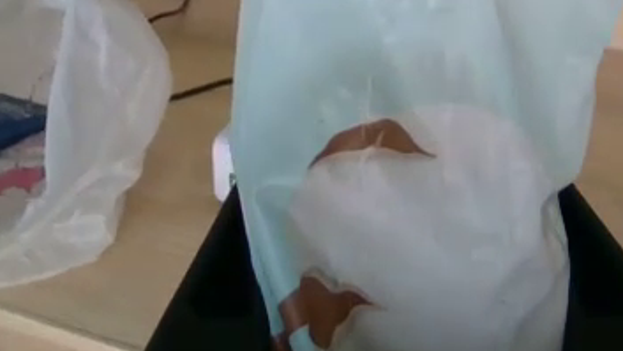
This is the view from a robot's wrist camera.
From the lens, the surface at (43, 328) is about 0.384 meters away.
The camera is separated from the surface at (80, 7) by 0.411 meters.
The estimated depth of the surface at (113, 89) from the camera is 0.419 meters.
The z-distance from the camera to the surface at (78, 256) is 0.394 meters.
From where the picture was taken, the surface at (75, 44) is about 0.404 meters away.
From the lens, the surface at (152, 60) is about 0.448 meters away.
